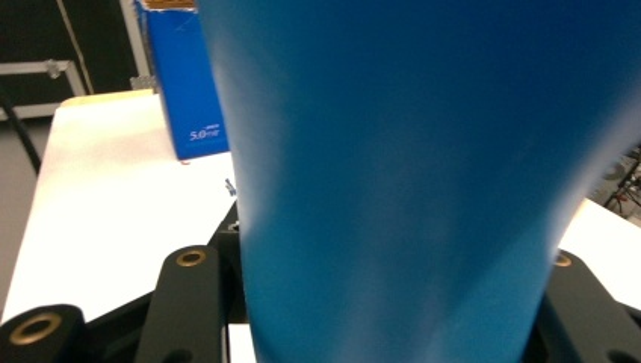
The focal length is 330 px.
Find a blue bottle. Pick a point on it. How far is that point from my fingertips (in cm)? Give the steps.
Where the fingertips would meet: at (346, 200), depth ≈ 11.2 cm
Blue bottle: at (433, 118), depth ≈ 4.2 cm
Forward = object depth − fingertip depth = 4.2 − 11.2 = -7.0 cm
Right of the fingertips ≈ 0.6 cm
Down from the fingertips ≈ -1.5 cm
Total distance = √(forward² + right² + down²) = √((-7.0)² + 0.6² + (-1.5)²) = 7.2 cm
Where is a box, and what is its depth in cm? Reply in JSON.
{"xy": [170, 21], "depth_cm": 30.5}
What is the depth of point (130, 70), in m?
1.519
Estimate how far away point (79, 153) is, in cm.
39.1
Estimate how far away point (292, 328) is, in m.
0.068
